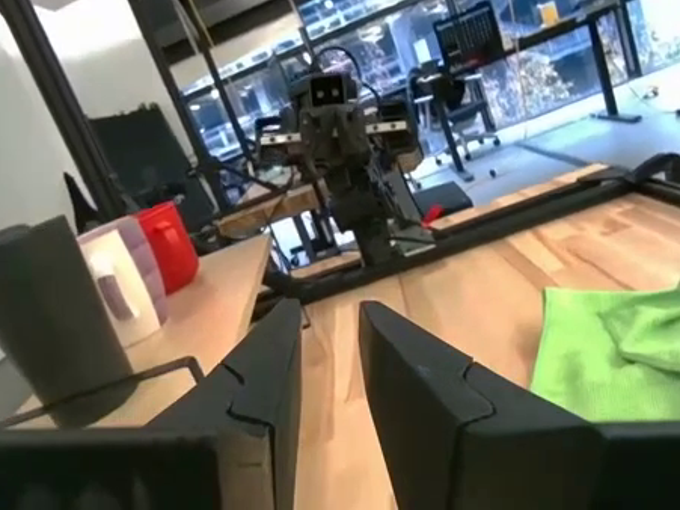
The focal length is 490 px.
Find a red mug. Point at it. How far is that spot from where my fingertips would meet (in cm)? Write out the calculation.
Where the fingertips would meet: pixel (342, 321), depth: about 10.9 cm
Red mug: pixel (162, 222), depth: about 52.8 cm
Ahead = object depth - fingertip depth = 52.8 - 10.9 = 41.9 cm
Right of the fingertips: about -15.4 cm
Down from the fingertips: about -3.5 cm
Straight-line distance = sqrt(ahead^2 + right^2 + down^2) = sqrt(41.9^2 + (-15.4)^2 + (-3.5)^2) = 44.8 cm
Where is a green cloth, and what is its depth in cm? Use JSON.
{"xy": [664, 353], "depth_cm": 34.5}
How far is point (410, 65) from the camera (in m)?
4.714
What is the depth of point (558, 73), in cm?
477.1
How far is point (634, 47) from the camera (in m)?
4.466
